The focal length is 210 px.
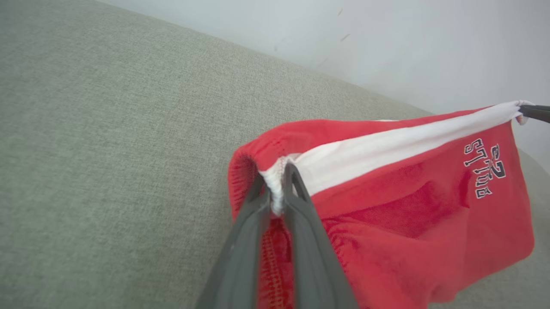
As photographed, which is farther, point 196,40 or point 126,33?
point 196,40

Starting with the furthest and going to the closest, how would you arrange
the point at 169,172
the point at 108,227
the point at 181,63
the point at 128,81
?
1. the point at 181,63
2. the point at 128,81
3. the point at 169,172
4. the point at 108,227

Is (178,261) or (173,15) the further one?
(173,15)

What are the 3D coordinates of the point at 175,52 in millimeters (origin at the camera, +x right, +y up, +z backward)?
(-92, 90, -195)

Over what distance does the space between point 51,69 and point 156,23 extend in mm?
114

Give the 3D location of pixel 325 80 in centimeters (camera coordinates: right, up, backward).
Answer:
(6.4, 8.3, -25.6)

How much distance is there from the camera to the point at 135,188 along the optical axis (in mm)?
114

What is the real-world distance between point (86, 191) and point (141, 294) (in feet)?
0.20

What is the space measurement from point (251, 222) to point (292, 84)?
0.18m

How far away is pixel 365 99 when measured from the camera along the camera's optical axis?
25.9 cm

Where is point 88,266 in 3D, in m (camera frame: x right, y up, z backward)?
(-0.084, -0.054, -0.090)

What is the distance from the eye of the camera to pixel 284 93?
0.21 metres

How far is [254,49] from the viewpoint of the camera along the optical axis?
15.98 inches

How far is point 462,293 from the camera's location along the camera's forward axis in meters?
0.14

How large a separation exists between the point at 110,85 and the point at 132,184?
84 mm

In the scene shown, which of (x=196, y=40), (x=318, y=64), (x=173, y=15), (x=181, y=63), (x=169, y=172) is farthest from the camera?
(x=318, y=64)

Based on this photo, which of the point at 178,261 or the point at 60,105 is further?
the point at 60,105

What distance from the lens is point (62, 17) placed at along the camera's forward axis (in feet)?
0.59

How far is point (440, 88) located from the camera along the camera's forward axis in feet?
1.51

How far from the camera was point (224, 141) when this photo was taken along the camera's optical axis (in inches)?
5.86

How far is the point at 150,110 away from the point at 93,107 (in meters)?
0.04

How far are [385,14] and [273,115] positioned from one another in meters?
0.33

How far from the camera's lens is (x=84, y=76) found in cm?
14.7
